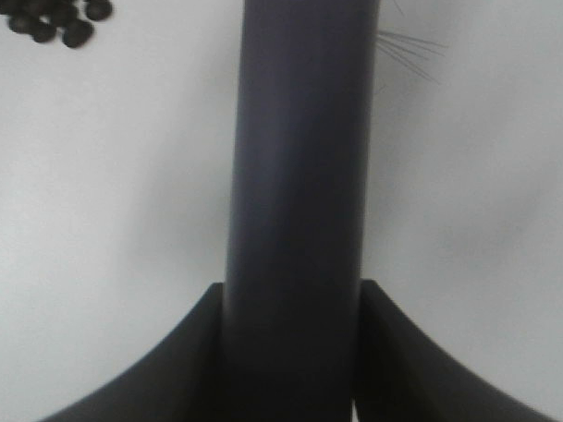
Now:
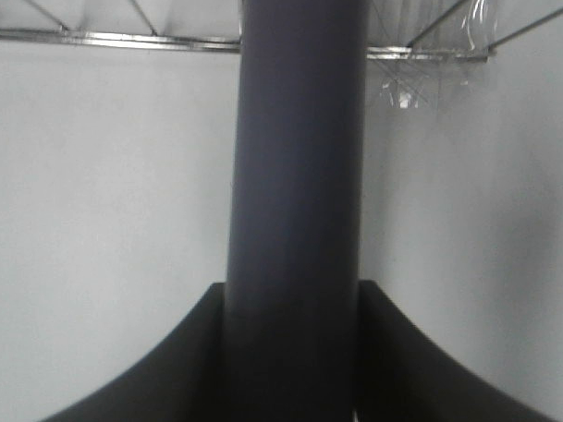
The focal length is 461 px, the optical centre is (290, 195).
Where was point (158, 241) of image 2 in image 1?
[470, 45]
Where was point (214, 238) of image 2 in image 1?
[520, 68]
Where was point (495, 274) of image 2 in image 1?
out of view
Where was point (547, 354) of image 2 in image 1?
out of view
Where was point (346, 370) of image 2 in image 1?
on the gripper
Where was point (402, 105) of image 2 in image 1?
out of view
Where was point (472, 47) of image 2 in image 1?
out of view
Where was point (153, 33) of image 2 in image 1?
out of view
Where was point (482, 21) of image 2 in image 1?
out of view
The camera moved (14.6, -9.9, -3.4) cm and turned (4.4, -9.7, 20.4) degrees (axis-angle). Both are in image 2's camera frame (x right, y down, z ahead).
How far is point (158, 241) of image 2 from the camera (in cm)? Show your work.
Match in image 1: (470, 45)
Lens distortion: small
Without the rotation = (470, 45) rotated by (-4.4, 9.7, -20.4) degrees = (496, 4)
Shift in x = 496 - 158 = 338 px
Pixels from centre = 496 - 290 = 206 px
Depth = (focal length * move right - pixels from centre * move ahead) / shift = (461 * 14.6 - 206 * (-3.4)) / 338 = (6730.6 - (-700.4)) / 338 = 7431 / 338 = 22.0 cm
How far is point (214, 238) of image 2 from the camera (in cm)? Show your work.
Match in image 1: (520, 68)
Lens distortion: small
Without the rotation = (520, 68) rotated by (-4.4, 9.7, -20.4) degrees = (558, 4)
Shift in x = 558 - 214 = 344 px
Pixels from centre = 558 - 290 = 268 px
Depth = (focal length * move right - pixels from centre * move ahead) / shift = (461 * 14.6 - 268 * (-3.4)) / 344 = (6730.6 - (-911.2)) / 344 = 7641.8 / 344 = 22.2 cm
